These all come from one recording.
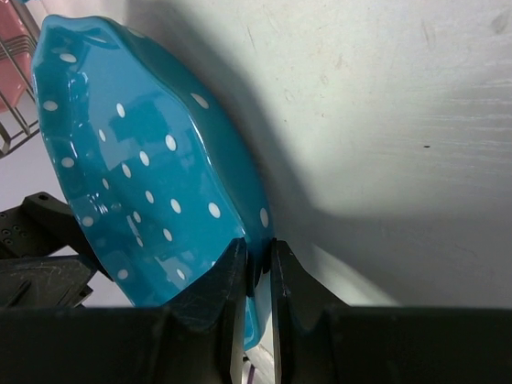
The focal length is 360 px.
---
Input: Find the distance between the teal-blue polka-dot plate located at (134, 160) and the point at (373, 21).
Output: About 16.7 centimetres
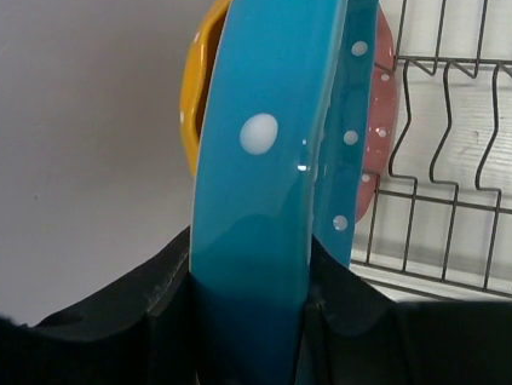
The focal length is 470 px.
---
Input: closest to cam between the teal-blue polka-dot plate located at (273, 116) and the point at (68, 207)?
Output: The teal-blue polka-dot plate located at (273, 116)
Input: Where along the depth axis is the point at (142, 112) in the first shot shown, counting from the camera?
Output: About 17.7 centimetres
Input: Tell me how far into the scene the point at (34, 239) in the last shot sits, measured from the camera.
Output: About 28.6 centimetres
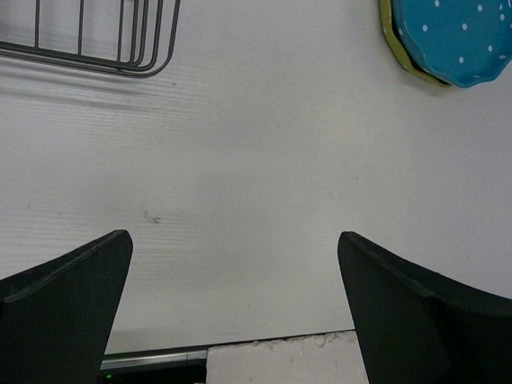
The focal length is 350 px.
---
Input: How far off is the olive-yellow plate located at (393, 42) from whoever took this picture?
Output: About 38.6 centimetres
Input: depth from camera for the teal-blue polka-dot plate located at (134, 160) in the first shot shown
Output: About 21.0 centimetres
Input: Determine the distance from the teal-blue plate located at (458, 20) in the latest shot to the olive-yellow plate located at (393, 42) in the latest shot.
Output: About 8.3 centimetres
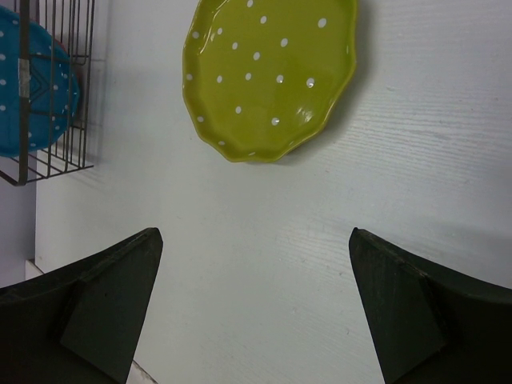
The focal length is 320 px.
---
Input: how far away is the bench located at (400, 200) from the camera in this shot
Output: About 24.0 centimetres
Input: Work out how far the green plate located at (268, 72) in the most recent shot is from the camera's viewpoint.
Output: About 29.5 centimetres
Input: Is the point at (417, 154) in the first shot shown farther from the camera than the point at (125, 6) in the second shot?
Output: No
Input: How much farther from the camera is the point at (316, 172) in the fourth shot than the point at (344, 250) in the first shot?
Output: 14.9 centimetres
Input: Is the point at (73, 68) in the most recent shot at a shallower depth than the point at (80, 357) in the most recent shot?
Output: No
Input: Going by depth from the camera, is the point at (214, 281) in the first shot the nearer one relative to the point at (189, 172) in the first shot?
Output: Yes
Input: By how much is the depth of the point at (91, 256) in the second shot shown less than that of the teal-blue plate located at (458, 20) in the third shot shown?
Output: 6.6 centimetres
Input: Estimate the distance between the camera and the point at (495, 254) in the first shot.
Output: About 7.8 centimetres
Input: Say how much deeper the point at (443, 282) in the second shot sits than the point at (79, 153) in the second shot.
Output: About 7.9 centimetres
